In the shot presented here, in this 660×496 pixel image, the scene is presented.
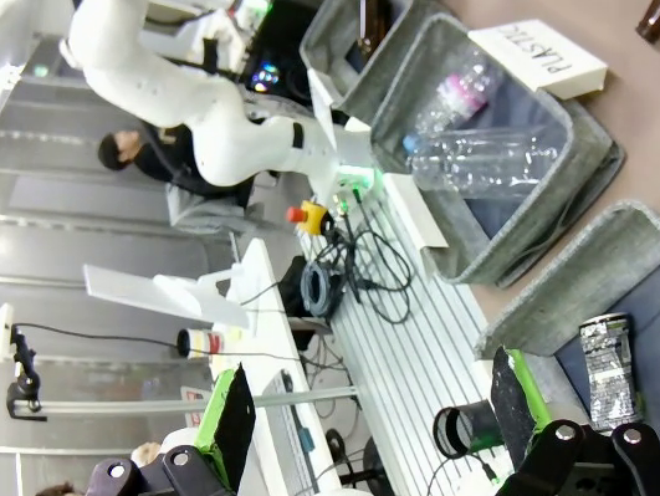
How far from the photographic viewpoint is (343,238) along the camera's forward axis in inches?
42.15

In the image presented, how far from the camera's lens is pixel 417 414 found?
82.2 centimetres

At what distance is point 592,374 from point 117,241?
3641 millimetres

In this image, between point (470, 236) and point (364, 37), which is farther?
point (364, 37)

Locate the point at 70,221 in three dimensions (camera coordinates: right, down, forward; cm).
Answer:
(-211.2, -22.7, 328.6)

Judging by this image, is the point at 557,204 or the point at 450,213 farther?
the point at 450,213

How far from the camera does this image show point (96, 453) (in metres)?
2.410

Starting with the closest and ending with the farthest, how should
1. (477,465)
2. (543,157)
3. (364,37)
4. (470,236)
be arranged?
(543,157)
(470,236)
(477,465)
(364,37)

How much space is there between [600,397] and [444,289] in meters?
0.458

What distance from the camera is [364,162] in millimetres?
954

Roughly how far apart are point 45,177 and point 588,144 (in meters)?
4.070

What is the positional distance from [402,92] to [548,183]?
0.293 meters

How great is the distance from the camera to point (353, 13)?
2.671 ft

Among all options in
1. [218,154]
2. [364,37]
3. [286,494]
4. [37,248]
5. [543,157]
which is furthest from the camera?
[37,248]

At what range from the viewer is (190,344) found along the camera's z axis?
51.48 inches

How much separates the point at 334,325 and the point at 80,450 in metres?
2.295

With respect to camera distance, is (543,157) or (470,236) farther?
(470,236)

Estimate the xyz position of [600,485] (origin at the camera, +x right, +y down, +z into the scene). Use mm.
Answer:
(65, 57, 86)

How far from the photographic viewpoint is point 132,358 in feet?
9.607

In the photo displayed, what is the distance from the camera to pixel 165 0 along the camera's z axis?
1.650 metres

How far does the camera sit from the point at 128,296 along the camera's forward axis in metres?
0.928

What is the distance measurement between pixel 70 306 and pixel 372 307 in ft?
9.188

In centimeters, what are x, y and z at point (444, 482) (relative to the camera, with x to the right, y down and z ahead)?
(20.6, 42.9, 73.7)
